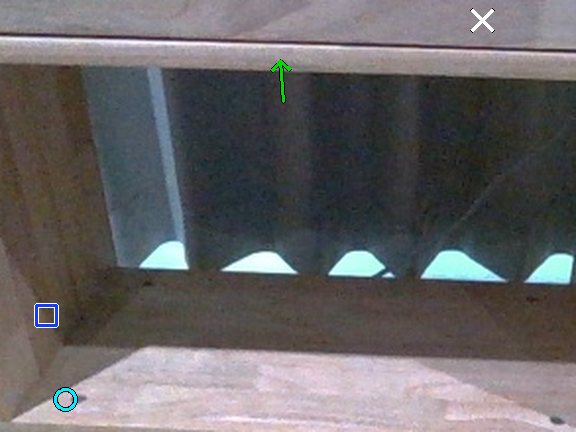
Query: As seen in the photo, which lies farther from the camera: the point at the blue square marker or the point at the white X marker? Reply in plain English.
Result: The point at the blue square marker is farther.
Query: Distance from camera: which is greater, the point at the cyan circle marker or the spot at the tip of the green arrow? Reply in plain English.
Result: The point at the cyan circle marker is the farther one.
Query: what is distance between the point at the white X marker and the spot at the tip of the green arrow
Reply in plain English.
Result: That's roughly 5.2 inches.
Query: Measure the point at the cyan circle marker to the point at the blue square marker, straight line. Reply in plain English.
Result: About 3.5 inches apart.
